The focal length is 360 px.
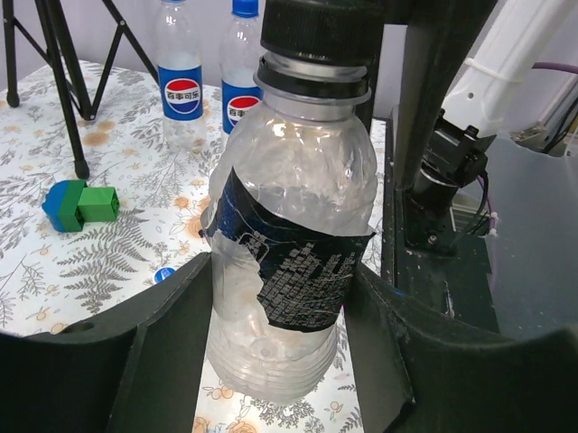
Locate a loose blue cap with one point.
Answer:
(163, 273)

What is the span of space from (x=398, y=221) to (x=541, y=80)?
438 millimetres

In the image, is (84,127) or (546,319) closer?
(546,319)

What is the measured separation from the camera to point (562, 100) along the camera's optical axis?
0.643 m

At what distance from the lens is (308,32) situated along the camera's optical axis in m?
0.078

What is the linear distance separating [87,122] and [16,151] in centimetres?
11.6

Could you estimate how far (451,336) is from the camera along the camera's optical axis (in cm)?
6.8

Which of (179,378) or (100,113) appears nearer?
(179,378)

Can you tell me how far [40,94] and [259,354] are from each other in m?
0.733

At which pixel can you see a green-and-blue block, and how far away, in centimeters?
[79, 204], 43.0 centimeters

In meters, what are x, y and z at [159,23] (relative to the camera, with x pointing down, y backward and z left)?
(-0.242, -0.432, 0.151)

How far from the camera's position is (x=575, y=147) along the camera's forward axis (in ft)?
2.336

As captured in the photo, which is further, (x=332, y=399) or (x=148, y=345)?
(x=332, y=399)

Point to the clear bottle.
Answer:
(289,198)

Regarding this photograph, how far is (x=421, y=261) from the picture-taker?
46.8cm

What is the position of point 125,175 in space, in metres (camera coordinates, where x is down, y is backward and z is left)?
(-0.065, -0.519, 0.231)

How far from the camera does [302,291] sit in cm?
11.0

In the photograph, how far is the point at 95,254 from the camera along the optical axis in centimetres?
42.0

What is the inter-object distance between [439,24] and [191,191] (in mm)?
439

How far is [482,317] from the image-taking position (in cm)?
41.6
